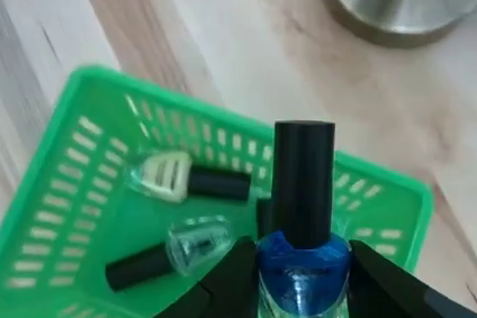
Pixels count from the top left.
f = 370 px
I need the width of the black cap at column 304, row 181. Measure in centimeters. Approximately 1.5 cm.
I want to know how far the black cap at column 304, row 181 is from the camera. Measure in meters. Roughly 0.087 m.
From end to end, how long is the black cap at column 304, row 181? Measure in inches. I'd put the black cap at column 304, row 181 at 1.2 in.
